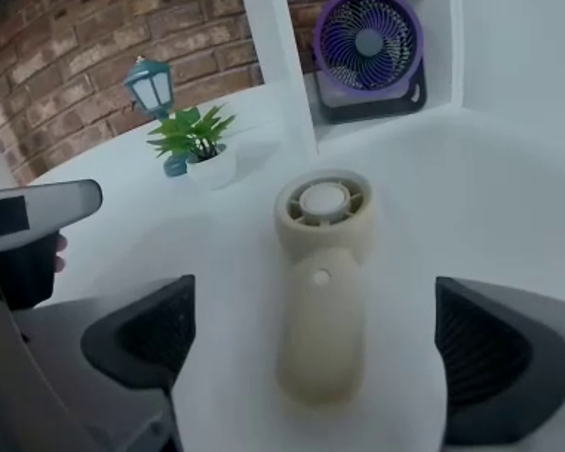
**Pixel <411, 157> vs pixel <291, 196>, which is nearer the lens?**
Pixel <291, 196>.

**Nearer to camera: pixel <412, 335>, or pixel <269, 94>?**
Pixel <412, 335>.

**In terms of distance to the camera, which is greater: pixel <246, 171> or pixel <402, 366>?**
Pixel <246, 171>.

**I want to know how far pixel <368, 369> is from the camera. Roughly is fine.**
11 cm.

